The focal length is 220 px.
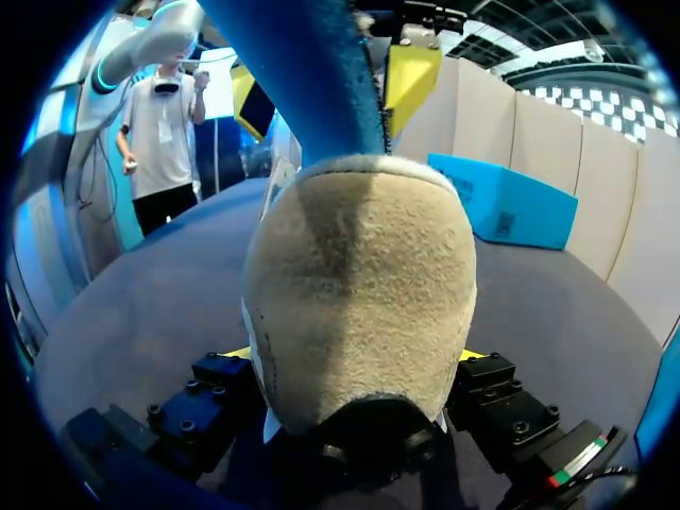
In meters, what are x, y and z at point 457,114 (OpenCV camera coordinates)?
(0.828, -1.190, 1.382)

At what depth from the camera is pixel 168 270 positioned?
0.684ft

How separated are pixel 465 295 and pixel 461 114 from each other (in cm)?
197.5

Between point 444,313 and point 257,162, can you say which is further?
point 257,162

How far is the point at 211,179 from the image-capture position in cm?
163.2

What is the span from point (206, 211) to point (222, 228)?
0.498 feet

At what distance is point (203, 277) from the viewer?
20.6 centimetres

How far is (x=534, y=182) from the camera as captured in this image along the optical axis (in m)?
0.30

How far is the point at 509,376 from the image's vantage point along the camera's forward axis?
0.209 ft

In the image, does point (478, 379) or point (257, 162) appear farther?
point (257, 162)

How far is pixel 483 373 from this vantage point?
65mm

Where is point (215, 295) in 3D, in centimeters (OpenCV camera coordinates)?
(-13.4, 3.3, 18.3)

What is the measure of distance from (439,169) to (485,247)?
0.987 feet

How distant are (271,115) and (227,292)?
166mm

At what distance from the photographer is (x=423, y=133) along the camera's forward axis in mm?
1563

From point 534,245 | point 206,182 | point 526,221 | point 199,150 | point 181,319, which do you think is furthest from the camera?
point 206,182

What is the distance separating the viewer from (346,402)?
5.3 centimetres

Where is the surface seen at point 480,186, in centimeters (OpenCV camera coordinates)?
(24.0, -14.3, 36.2)

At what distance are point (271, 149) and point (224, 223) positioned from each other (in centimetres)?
190.5

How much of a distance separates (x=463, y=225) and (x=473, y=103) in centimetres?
208.5

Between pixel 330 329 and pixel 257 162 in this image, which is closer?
pixel 330 329

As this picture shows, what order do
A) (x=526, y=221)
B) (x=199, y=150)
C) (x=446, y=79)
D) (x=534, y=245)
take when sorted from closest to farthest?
(x=526, y=221)
(x=534, y=245)
(x=446, y=79)
(x=199, y=150)

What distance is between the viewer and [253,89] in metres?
0.07
